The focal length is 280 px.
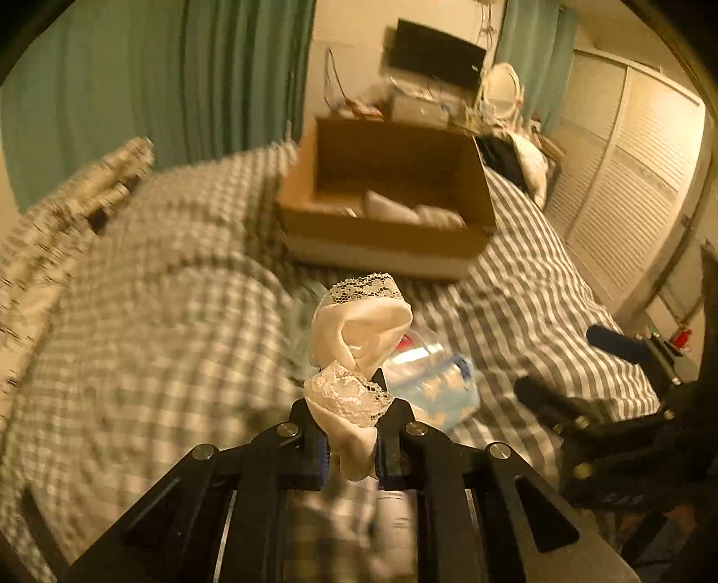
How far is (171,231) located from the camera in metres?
0.269

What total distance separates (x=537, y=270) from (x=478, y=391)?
0.199m

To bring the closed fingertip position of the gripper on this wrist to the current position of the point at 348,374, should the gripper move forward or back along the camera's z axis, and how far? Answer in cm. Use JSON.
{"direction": "back", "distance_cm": 3.8}

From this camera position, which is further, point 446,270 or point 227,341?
point 446,270

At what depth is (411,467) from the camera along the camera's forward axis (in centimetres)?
6.6

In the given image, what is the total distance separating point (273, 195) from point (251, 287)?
167 millimetres

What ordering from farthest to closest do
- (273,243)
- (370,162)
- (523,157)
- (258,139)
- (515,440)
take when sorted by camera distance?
1. (258,139)
2. (523,157)
3. (370,162)
4. (273,243)
5. (515,440)

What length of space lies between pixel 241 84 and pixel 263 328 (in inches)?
83.11

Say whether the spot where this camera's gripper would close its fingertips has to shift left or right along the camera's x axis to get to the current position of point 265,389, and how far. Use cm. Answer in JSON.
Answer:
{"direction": "left", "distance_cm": 5.5}

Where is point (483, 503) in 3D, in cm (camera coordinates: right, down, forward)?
(3.6, 5.3, 5.4)

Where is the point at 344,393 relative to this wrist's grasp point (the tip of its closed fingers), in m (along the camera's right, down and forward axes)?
(-0.001, -0.007, -0.044)

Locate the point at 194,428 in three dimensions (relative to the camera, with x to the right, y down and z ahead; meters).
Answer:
(-0.089, 0.070, 0.130)

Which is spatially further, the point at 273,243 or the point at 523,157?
the point at 523,157

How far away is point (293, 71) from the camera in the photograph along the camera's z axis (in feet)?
4.664

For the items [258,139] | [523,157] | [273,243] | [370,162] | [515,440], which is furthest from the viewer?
[258,139]

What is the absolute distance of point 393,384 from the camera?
195 mm

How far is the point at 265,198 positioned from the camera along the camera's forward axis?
35.0cm

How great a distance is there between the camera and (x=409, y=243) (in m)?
0.259

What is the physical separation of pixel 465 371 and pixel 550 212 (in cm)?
268.7

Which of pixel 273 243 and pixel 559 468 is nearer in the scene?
pixel 559 468

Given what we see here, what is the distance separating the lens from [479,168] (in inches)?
10.97

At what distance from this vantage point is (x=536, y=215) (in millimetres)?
344

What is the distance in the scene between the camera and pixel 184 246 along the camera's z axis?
0.859 feet

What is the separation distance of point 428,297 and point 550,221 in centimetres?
258.0

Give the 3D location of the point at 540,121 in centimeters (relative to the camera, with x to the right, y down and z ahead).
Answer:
(176.8, -170.4, 163.5)

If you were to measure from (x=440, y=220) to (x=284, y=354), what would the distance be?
0.712 feet

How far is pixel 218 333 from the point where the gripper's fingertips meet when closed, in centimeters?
11.7
